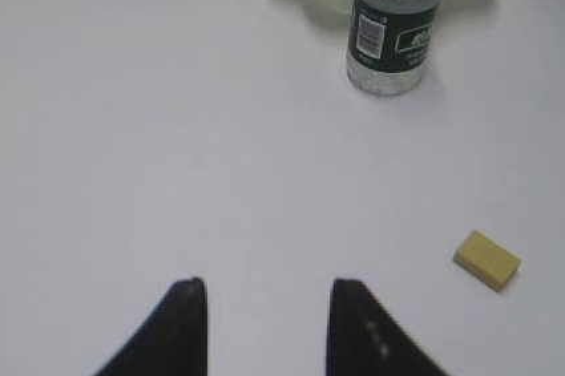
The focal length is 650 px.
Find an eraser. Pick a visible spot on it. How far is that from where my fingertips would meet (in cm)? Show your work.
Where the fingertips would meet: pixel (266, 345), depth ≈ 12.0 cm
Eraser: pixel (480, 255), depth ≈ 38.8 cm
Forward = object depth - fingertip depth = 38.8 - 12.0 = 26.8 cm
Right of the fingertips ≈ 13.2 cm
Down from the fingertips ≈ 2.6 cm
Distance = √(forward² + right² + down²) = √(26.8² + 13.2² + 2.6²) = 30.0 cm
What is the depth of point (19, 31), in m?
0.556
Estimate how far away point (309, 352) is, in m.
0.362
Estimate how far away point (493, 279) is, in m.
0.379
